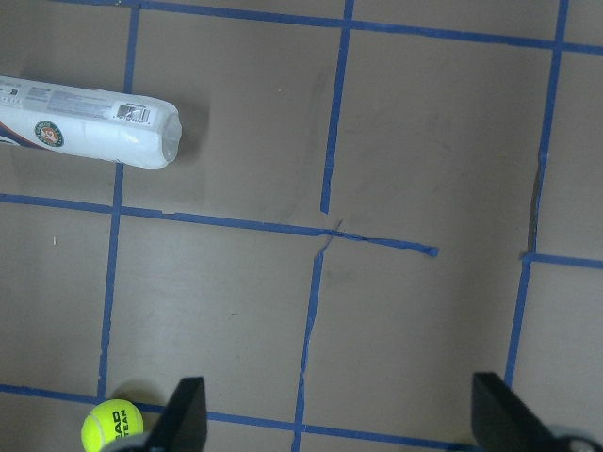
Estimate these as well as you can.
the tennis ball offset from the gripper tips along pointing direction: 12.0in
pre-approach TCP alignment for the tennis ball: 8.8in to the left / 7.4in down
